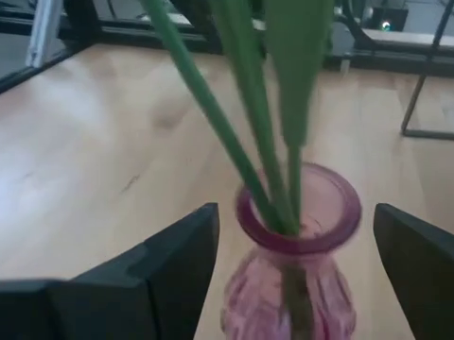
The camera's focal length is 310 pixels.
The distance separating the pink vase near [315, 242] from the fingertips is 2 centimeters.
